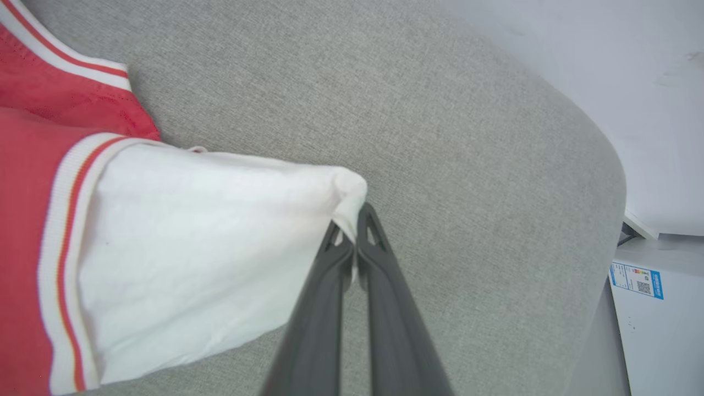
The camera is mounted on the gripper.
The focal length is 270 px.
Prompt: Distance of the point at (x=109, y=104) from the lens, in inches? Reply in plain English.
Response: The distance between the lens and the point at (x=109, y=104) is 5.6 inches.

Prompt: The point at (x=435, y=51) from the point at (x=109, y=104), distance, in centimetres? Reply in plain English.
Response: Measured point to point, the point at (x=435, y=51) and the point at (x=109, y=104) are 22.4 centimetres apart.

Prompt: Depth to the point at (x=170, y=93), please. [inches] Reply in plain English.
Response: The point at (x=170, y=93) is at a depth of 6.2 inches.

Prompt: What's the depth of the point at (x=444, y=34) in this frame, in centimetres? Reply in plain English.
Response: From the lens, the point at (x=444, y=34) is about 21.9 centimetres away.

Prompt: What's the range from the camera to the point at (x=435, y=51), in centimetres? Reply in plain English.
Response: Measured from the camera, the point at (x=435, y=51) is 21.4 centimetres away.

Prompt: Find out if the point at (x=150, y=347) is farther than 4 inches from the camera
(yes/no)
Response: Yes

